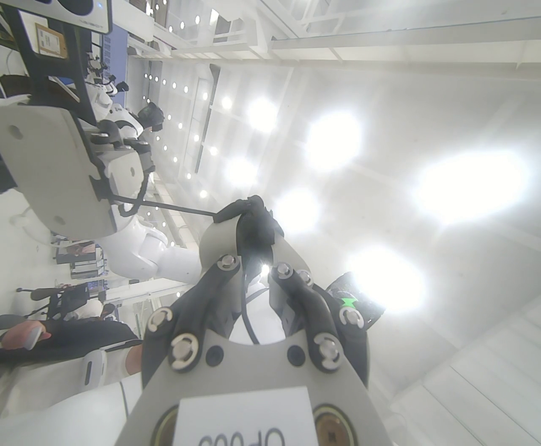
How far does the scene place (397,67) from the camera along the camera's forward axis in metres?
3.80

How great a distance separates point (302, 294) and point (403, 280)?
5.12 metres

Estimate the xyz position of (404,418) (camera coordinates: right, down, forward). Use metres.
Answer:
(3.124, 4.269, 4.086)

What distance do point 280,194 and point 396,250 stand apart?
283.6 centimetres

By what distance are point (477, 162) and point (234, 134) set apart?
517.3 cm

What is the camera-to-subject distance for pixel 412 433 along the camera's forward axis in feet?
13.02

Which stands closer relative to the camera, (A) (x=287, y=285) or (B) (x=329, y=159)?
(A) (x=287, y=285)

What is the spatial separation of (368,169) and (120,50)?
627.1 centimetres

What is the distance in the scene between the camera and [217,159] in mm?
5599

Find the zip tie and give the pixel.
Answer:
(178, 208)

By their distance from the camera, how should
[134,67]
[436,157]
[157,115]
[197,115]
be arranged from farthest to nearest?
[134,67]
[197,115]
[436,157]
[157,115]

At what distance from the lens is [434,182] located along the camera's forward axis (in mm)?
3666

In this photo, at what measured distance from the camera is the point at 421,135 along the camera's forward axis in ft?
12.10

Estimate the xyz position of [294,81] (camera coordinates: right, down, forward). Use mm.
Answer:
(812, -3326, 4475)

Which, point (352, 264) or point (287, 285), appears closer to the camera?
point (287, 285)

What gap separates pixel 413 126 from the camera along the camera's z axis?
3725 millimetres

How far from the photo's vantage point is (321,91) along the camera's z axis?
14.013 ft

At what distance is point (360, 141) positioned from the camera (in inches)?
160.47
